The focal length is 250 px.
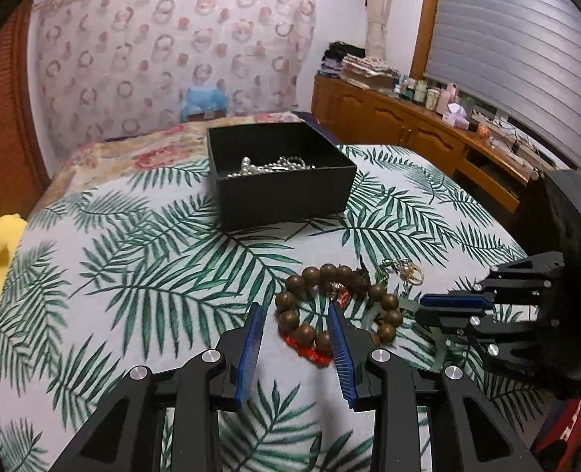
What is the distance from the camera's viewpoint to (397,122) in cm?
131.5

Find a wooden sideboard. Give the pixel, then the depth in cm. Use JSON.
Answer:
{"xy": [417, 132], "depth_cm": 119.8}

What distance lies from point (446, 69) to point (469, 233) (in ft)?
5.85

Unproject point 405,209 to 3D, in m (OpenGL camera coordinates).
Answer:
(0.140, 0.033, -0.276)

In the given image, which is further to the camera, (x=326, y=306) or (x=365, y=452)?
(x=326, y=306)

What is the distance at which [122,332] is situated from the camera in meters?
0.14

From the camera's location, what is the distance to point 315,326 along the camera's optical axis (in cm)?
16.1

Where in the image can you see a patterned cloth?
(169, 48)

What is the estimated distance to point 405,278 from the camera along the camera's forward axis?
200 millimetres

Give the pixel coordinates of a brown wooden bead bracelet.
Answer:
[297,292]

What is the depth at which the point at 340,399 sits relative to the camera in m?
0.12

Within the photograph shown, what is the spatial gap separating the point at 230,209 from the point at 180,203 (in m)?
0.08

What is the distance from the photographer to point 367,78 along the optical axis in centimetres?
141.0

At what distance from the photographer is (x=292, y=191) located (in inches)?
8.31

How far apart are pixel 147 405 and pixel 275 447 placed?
91mm

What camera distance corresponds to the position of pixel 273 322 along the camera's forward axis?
16.1cm

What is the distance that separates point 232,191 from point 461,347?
22.7 cm

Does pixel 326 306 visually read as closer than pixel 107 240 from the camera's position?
Yes

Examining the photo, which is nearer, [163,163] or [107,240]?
[107,240]

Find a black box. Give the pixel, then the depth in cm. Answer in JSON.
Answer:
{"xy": [285, 200], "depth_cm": 21.6}

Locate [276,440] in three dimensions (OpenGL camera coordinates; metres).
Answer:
(-0.009, -0.115, -0.104)
